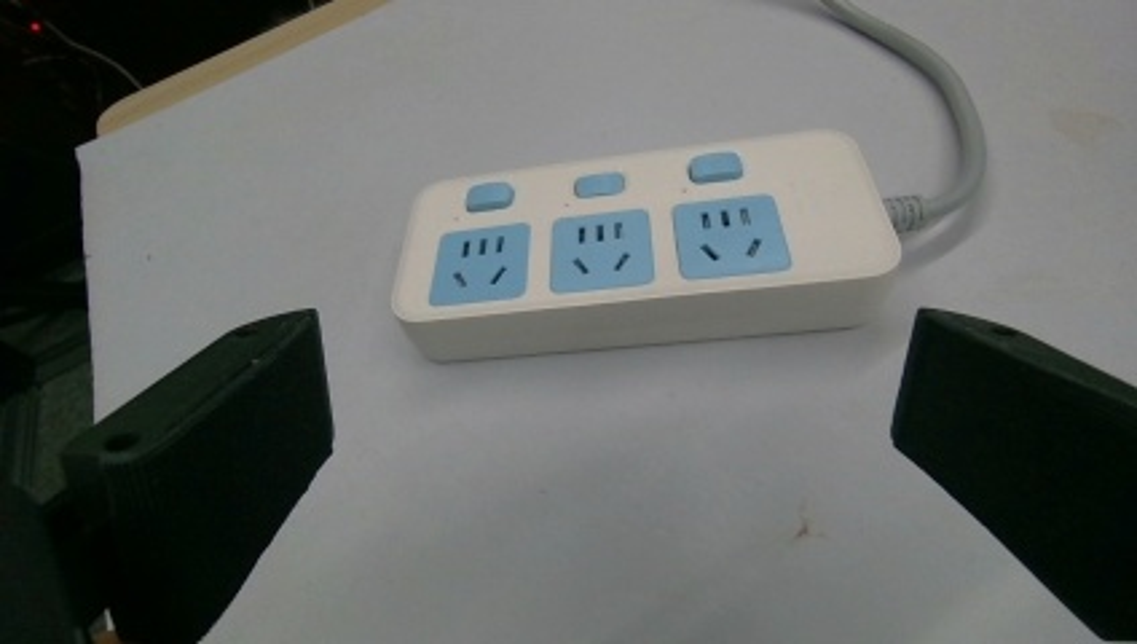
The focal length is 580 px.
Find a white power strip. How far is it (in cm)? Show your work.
Position in the image: (725, 240)
Endpoints: (397, 272), (888, 223)
Size in pixels = √((888 − 397)² + (272 − 223)²) = 493 px
True size ≈ 16.6 cm
Depth = focal length × true size / size in pixels = 580 × 16.6 / 493 = 19.5 cm
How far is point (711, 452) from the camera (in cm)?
18.2
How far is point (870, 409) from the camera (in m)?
0.180
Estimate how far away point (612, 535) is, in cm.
17.3
